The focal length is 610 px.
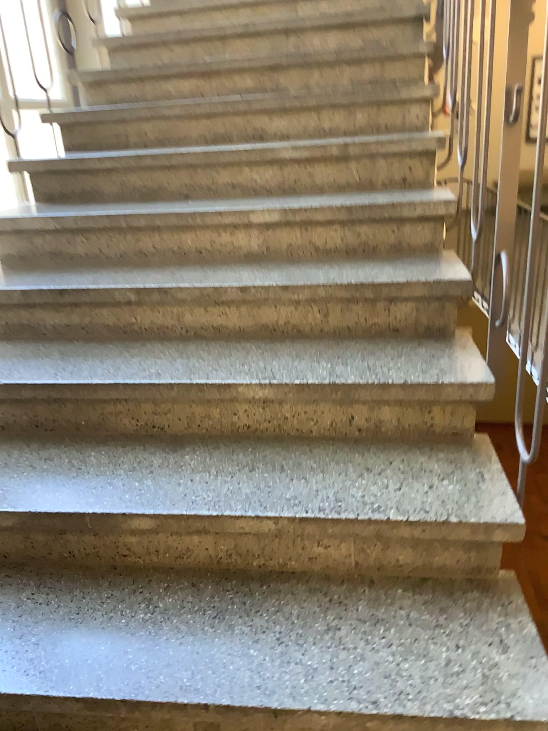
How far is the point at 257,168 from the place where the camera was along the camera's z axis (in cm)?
223

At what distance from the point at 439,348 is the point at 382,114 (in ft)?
3.81

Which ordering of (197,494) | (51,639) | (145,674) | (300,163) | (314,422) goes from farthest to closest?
(300,163)
(314,422)
(197,494)
(51,639)
(145,674)

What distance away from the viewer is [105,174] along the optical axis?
2.27 meters

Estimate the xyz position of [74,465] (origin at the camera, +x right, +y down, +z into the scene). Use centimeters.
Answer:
(-48, 26, 148)

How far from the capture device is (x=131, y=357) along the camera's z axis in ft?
5.40

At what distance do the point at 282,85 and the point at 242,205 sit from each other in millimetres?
755

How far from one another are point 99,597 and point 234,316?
2.69 ft

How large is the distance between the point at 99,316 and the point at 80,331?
0.10 m

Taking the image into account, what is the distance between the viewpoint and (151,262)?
1.97m

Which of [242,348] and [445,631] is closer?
[445,631]

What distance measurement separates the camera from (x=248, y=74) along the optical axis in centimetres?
261

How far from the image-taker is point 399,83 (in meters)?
2.41

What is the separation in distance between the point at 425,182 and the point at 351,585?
1.41 metres

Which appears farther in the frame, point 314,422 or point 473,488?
point 314,422

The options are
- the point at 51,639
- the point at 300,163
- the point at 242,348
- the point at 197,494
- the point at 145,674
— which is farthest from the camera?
the point at 300,163

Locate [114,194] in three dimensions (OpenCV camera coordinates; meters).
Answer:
(-0.59, -0.61, 2.27)

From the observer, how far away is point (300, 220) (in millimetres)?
1954

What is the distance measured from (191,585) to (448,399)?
0.72m

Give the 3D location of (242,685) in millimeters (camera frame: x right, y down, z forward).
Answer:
(-52, 566, 1050)

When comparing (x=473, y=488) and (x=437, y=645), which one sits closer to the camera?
(x=437, y=645)

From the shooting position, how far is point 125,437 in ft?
5.23

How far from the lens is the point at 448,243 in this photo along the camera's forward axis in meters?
1.86
